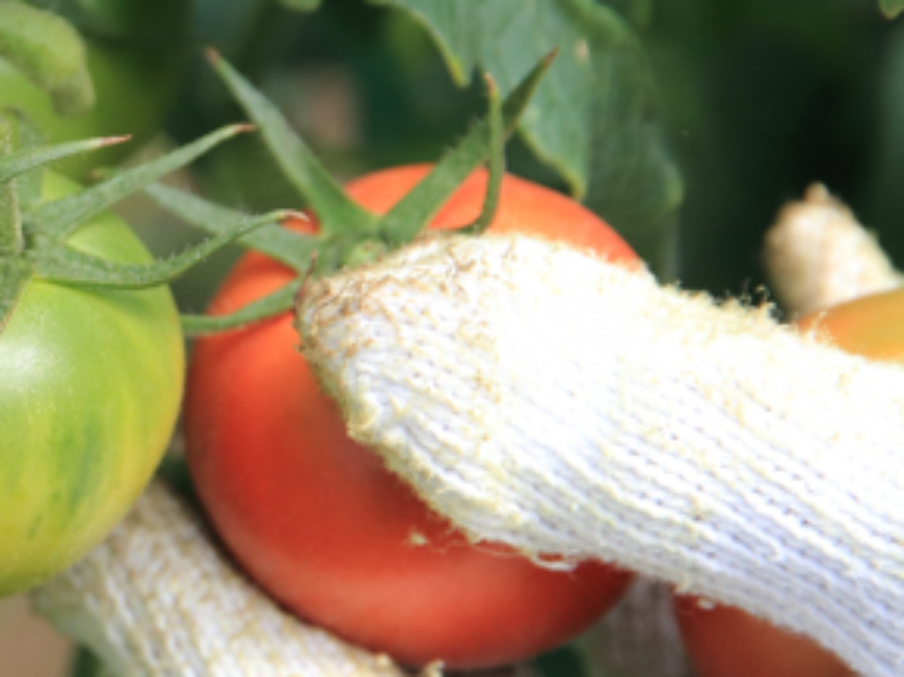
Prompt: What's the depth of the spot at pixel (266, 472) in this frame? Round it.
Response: 29 cm.

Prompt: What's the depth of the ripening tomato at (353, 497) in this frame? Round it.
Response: 29 cm.

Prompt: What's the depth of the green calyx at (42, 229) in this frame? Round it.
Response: 25 cm.

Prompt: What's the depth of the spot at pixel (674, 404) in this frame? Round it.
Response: 27 cm.

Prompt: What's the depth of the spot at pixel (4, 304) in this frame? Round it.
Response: 24 cm.

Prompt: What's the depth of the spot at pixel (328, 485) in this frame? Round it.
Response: 29 cm.

